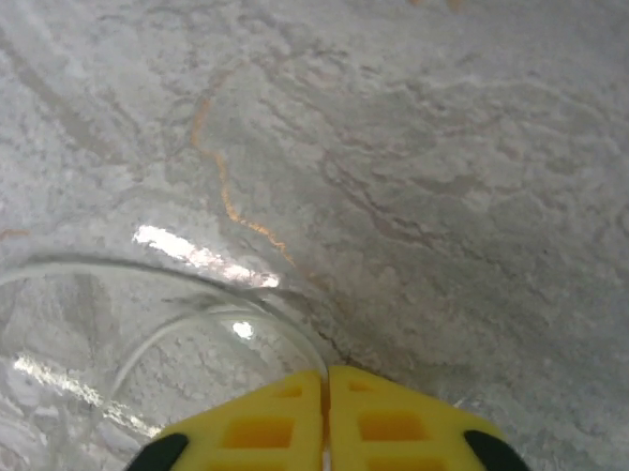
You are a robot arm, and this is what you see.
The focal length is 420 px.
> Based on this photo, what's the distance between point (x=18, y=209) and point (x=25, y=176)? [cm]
0.8 cm.
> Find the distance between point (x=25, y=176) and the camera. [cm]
9.8 cm.
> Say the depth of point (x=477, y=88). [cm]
7.7 cm.
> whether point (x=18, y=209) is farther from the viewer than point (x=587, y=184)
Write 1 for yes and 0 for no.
1
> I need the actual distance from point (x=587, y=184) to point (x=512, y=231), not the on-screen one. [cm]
1.6 cm.
